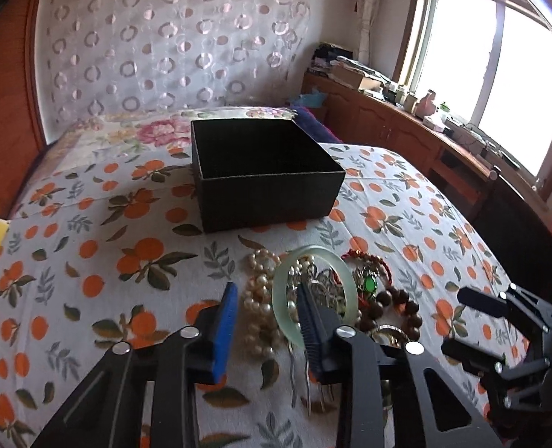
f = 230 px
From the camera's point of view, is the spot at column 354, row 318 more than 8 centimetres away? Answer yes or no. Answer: yes
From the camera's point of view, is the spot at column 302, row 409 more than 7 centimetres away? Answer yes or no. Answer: yes
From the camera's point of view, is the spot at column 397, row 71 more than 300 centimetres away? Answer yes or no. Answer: no
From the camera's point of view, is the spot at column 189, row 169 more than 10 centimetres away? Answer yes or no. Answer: yes
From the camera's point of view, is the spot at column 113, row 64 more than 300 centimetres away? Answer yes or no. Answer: no
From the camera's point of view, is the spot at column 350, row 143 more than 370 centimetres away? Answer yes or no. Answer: no
